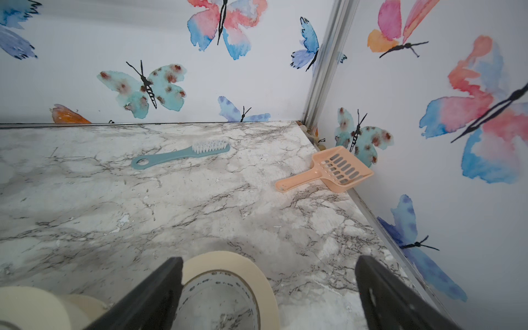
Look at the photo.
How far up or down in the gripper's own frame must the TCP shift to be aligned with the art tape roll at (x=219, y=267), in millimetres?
For the arm to point straight at the art tape roll at (x=219, y=267), its up/down shift in gripper coordinates is 76 mm down.
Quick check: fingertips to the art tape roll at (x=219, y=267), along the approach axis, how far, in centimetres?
The approach depth from the fingertips to the art tape roll at (x=219, y=267) is about 5.6 cm.
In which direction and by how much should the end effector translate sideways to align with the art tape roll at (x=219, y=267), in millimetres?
Compared with the fingertips, the art tape roll at (x=219, y=267) sits off to the side by 45 mm to the left.
